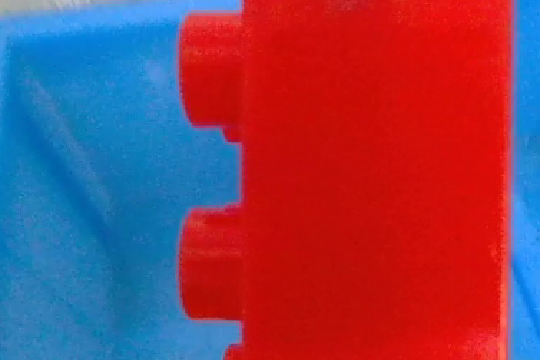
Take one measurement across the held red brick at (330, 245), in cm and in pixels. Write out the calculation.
Real size: about 2.9 cm
Opposite edges: (181, 245), (509, 245)
Size in the image = 509 - 181 = 328 px
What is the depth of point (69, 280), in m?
0.214
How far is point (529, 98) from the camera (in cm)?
28.0
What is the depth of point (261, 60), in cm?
4.4
